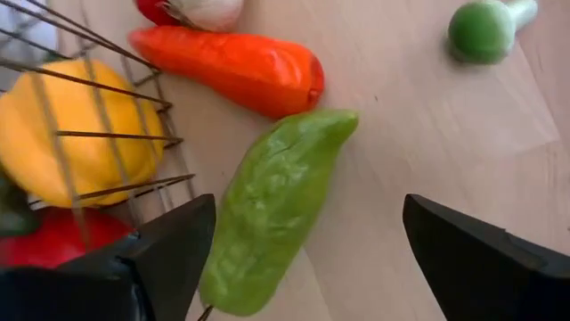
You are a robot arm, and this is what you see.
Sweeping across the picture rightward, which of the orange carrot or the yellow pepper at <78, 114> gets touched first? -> The yellow pepper
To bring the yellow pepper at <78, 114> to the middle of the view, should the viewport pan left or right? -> Left
